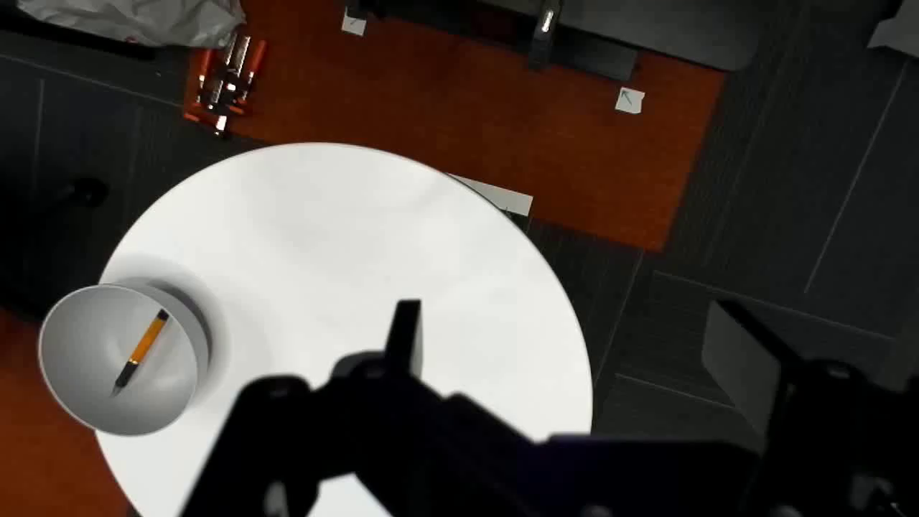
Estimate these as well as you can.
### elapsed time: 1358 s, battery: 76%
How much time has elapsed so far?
1358 s

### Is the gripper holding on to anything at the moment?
No, its jaws are open and nothing is between them.

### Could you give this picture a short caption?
Robot gripper above a round white table

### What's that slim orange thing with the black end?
It looks like a pen or mechanical pencil.

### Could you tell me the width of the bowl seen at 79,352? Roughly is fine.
about 178 mm

